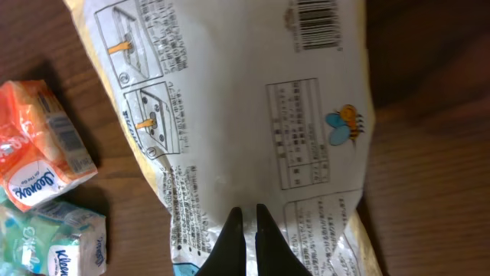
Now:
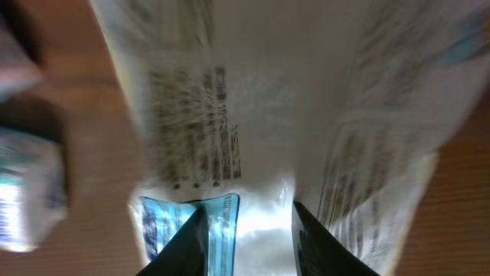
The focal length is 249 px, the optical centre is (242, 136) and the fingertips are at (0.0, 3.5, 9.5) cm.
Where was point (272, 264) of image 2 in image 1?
out of view
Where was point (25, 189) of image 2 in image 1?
[81, 249]
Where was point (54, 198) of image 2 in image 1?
[100, 256]
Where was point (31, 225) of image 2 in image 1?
[83, 274]
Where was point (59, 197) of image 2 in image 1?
[103, 256]
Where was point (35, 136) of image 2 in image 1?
[91, 211]
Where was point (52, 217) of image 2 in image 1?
[97, 271]
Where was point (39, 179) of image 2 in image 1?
[91, 242]
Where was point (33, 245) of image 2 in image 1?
out of view
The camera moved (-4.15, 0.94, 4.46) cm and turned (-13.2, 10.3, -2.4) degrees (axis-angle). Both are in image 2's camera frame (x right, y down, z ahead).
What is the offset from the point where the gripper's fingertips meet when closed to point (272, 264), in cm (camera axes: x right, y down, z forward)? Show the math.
In image 1: out of view, so can't triangulate
Depth ~ 14.0 cm
Right of the camera = (x - centre x) * depth / focal length = (272 - 242) * 14.0 / 249 = 1.7 cm
Down from the camera = (y - centre y) * depth / focal length = (264 - 136) * 14.0 / 249 = 7.2 cm
Offset = (right, down, depth) - fingertips = (1.7, 7.2, 14.0) - (0.0, 3.5, 9.5) = (1.7, 3.7, 4.5) cm
Is that point where the fingertips would close? no
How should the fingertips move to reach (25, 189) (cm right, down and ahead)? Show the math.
In image 1: (81, 249)
Lens distortion: small
With the camera's turn undone = (81, 249) rotated by (13.2, -10.3, 2.4) degrees = (21, 188)
Parallax in x = 21 - 25 = -4 px, too small to triangulate
Depth ~ 10.7 cm
Right of the camera = (x - centre x) * depth / focal length = (25 - 242) * 10.7 / 249 = -9.3 cm
Down from the camera = (y - centre y) * depth / focal length = (189 - 136) * 10.7 / 249 = 2.3 cm
Offset = (right, down, depth) - fingertips = (-9.3, 2.3, 10.7) - (0.0, 3.5, 9.5) = (-9.3, -1.2, 1.2) cm
Is that point where the fingertips would close? no
